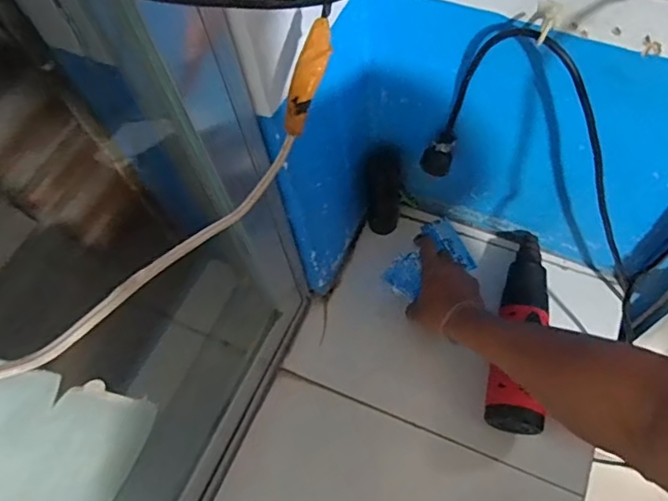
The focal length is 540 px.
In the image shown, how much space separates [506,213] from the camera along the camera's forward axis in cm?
75.6

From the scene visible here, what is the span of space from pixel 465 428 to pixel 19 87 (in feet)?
2.082

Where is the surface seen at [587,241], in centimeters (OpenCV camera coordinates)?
(35.8, -1.3, 72.6)

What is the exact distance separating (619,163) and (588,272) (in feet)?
0.767

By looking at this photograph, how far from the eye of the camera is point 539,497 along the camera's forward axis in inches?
25.33

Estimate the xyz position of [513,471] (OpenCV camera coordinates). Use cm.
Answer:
(22.4, 27.1, 65.8)

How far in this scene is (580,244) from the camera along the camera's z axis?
2.427 ft

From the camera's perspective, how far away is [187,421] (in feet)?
2.516

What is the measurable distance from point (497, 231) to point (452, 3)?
39.2 cm

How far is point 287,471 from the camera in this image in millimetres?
698

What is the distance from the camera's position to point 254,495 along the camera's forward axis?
0.680 metres

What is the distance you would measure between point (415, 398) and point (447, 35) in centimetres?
45.1

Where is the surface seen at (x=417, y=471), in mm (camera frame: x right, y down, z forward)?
(109, 279, 690)

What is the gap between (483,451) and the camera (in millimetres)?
674

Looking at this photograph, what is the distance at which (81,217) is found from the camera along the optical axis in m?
0.716

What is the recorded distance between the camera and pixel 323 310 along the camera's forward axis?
0.772 metres

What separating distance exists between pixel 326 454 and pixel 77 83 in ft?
1.711

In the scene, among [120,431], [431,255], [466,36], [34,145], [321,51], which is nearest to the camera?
[321,51]

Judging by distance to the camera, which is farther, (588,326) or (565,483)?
(588,326)

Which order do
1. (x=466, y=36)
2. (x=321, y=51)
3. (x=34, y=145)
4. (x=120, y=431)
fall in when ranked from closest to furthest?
(x=321, y=51) → (x=120, y=431) → (x=466, y=36) → (x=34, y=145)

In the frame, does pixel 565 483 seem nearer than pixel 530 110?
No

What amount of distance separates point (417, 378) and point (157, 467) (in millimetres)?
357
